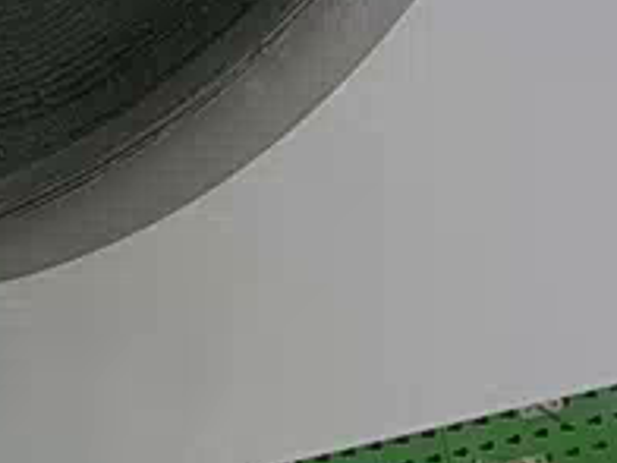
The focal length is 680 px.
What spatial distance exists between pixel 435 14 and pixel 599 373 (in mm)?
201

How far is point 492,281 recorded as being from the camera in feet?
1.19

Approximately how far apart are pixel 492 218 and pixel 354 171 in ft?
0.24

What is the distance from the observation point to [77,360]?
0.34 metres

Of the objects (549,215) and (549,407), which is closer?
(549,215)

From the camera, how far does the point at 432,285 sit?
0.36m

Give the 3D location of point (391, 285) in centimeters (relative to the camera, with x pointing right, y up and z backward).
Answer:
(4.1, -2.8, -35.8)

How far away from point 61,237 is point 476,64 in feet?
0.96

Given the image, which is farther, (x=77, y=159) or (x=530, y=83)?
(x=530, y=83)

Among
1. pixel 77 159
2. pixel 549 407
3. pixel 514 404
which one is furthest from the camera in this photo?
pixel 549 407

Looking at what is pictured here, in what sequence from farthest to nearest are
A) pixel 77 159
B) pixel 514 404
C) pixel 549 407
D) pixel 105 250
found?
pixel 549 407, pixel 514 404, pixel 105 250, pixel 77 159

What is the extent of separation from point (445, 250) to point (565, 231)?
60mm

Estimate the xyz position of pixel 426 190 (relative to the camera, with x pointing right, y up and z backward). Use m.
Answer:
(0.058, 0.020, -0.358)

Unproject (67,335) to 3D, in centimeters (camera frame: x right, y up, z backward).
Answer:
(-12.7, -5.5, -34.4)

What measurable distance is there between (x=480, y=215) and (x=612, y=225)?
0.07 m

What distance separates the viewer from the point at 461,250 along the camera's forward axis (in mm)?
361

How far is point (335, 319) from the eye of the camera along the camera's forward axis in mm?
357

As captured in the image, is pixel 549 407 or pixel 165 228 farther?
pixel 549 407

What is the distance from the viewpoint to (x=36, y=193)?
0.10 m

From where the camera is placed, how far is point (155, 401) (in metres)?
0.35

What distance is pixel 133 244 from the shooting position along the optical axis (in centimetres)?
34.5

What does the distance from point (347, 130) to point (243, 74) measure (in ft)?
0.84

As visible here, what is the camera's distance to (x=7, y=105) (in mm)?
125
